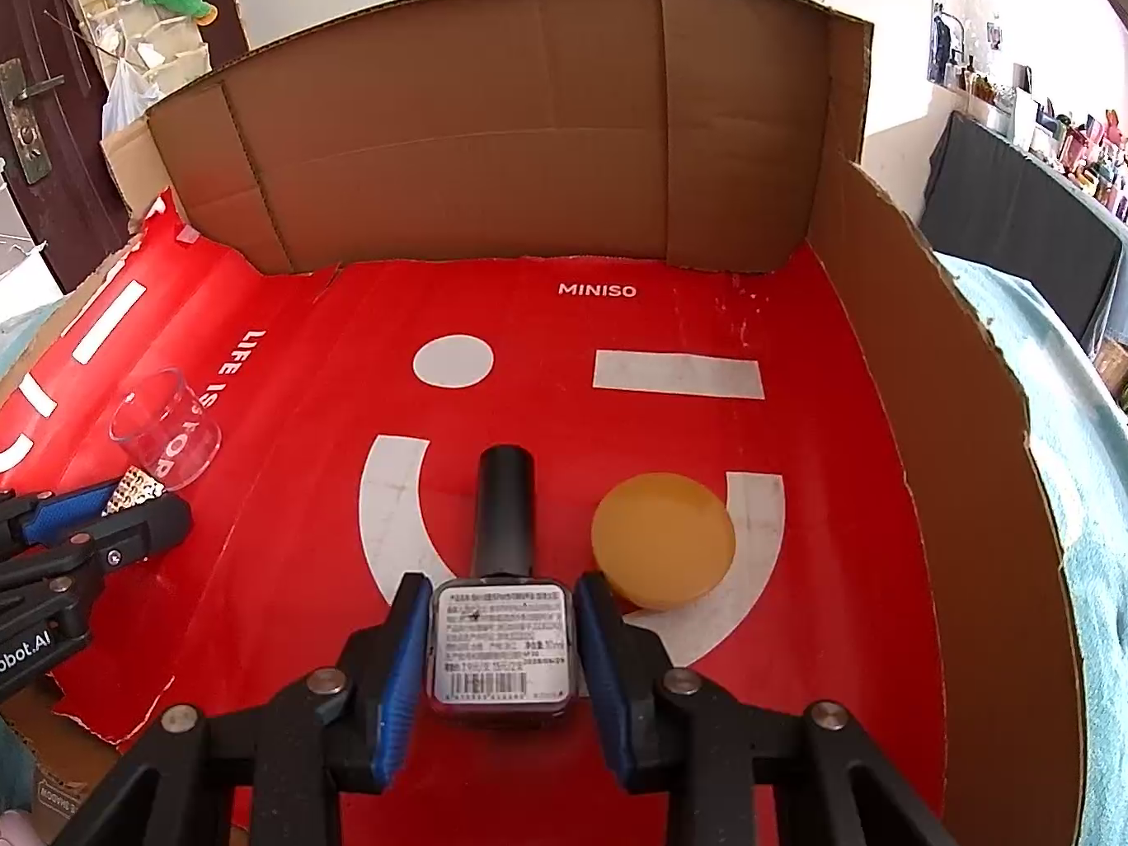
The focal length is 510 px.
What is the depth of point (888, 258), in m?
0.114
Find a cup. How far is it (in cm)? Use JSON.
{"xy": [165, 435], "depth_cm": 16.7}
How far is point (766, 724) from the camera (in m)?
0.068
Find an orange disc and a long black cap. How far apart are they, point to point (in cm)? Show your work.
Orange disc: pixel (664, 539), depth ≈ 12.2 cm
Long black cap: pixel (505, 506), depth ≈ 13.7 cm
Gap in the image plane ≈ 4.1 cm
Depth gap = 13.7 − 12.2 = 1.5 cm
Total distance = √(gap in the image plane² + depth gap²) = √(4.1² + 1.5²) = 4.4 cm
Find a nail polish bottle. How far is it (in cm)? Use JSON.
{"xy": [500, 641], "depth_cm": 10.7}
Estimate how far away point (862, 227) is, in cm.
13.0
